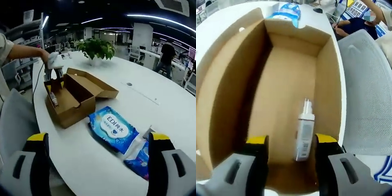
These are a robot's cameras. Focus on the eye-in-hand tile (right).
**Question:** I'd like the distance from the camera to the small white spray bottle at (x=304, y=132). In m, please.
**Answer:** 0.138 m

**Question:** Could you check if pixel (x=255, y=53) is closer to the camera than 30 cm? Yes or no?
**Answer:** yes

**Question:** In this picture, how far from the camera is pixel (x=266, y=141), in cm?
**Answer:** 8.6 cm

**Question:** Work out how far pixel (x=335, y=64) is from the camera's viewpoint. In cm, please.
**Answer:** 12.5 cm

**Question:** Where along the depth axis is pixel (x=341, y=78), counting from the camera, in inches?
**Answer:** 4.3 in

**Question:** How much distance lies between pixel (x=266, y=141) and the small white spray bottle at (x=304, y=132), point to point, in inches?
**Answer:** 2.8 in

